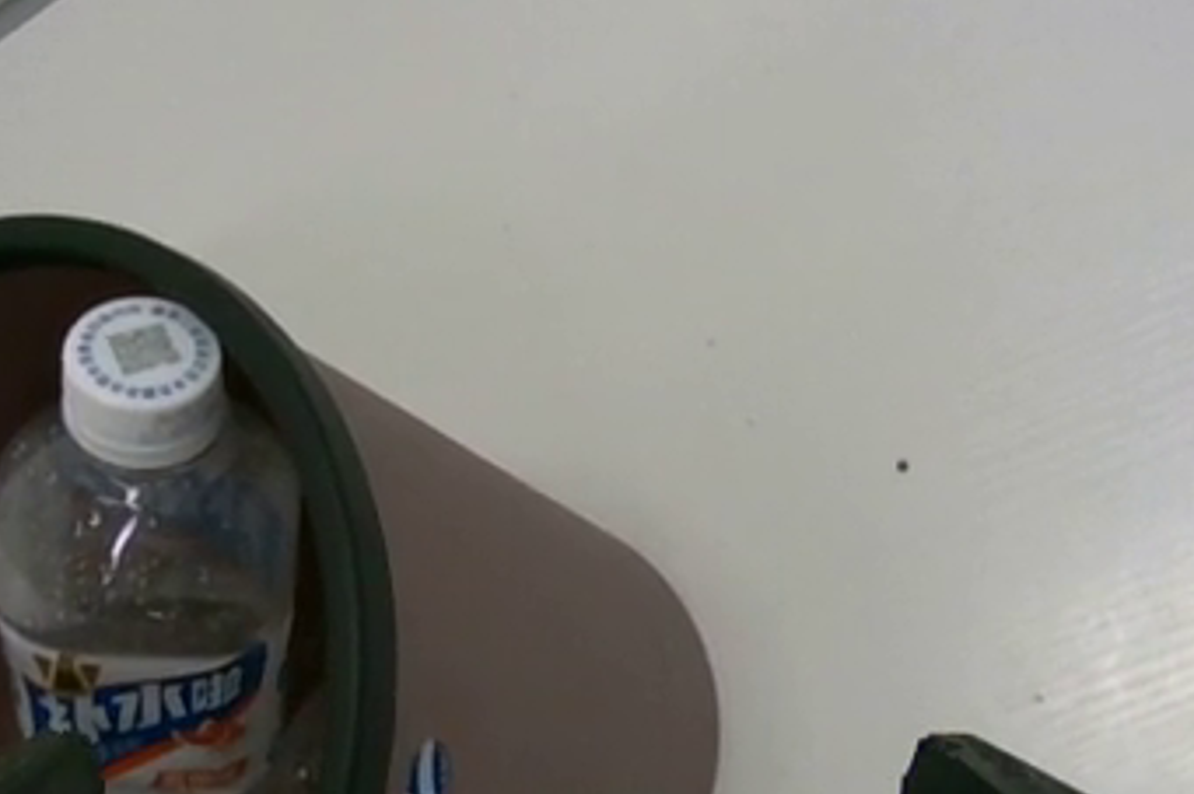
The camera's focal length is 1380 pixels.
Question: Looking at this photo, what's the depth of the bottle located at x=141, y=501, in cm? Round it. Answer in JSON.
Answer: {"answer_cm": 27}

Question: Which is further off, the small label located at x=173, y=729 or the white cap located at x=141, y=362? Answer in JSON.
Answer: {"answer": "small label"}

Question: 7 centimeters: is the white cap located at x=141, y=362 wider than that? Answer in JSON.
Answer: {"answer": false}

